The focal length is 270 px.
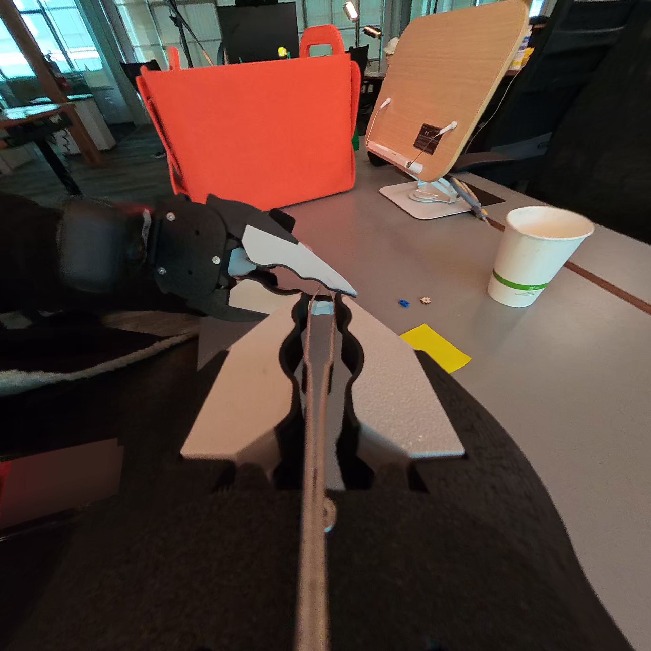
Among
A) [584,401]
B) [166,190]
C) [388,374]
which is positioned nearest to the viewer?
[388,374]

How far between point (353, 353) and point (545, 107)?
5.109 ft

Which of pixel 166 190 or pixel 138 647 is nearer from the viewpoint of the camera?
pixel 138 647

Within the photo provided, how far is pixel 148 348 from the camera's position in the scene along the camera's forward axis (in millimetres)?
383

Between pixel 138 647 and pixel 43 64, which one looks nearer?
pixel 138 647

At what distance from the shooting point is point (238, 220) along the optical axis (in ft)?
0.666

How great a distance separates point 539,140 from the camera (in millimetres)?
1214

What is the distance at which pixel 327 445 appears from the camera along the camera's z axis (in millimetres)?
267

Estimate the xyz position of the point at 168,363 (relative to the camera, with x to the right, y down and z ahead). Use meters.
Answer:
(-0.223, 0.054, 0.388)

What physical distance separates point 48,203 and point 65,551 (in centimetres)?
447.5

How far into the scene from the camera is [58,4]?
15.287 feet

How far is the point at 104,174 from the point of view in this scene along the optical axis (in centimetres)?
384.0

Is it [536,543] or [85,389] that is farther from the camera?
[85,389]

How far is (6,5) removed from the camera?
10.652 ft

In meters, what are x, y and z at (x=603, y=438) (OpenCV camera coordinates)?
(0.258, 0.105, 0.254)

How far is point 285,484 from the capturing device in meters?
0.244

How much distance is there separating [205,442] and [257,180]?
67.6 centimetres

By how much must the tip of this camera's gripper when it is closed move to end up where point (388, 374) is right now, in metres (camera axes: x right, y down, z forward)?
(0.020, 0.030, -0.067)

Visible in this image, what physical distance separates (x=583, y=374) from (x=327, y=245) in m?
0.432

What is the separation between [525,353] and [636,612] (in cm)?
21.8

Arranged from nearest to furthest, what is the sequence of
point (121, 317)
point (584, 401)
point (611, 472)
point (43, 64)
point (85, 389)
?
point (611, 472) → point (584, 401) → point (85, 389) → point (121, 317) → point (43, 64)

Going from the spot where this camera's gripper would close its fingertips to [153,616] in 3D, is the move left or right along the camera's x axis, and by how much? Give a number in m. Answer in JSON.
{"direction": "left", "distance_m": 0.024}

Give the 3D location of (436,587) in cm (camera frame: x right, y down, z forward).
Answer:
(1.7, 4.0, 4.1)

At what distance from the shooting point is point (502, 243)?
1.158ft

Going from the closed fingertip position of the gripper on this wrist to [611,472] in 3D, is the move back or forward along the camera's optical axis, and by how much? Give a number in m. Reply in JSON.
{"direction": "forward", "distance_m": 0.081}

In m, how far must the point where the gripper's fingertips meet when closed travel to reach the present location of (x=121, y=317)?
1.779

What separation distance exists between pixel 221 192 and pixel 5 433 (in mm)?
532
